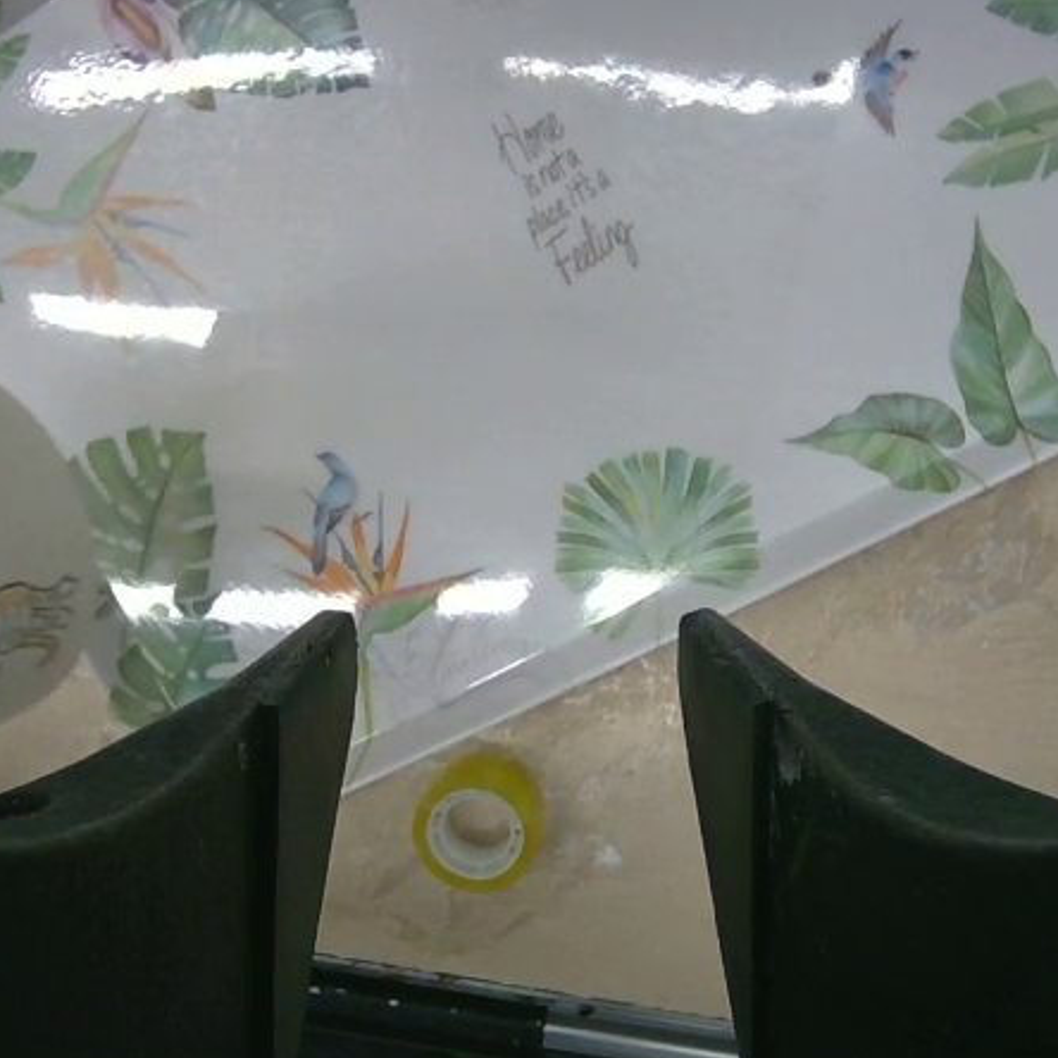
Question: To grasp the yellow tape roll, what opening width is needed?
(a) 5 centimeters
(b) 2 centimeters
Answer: (a)

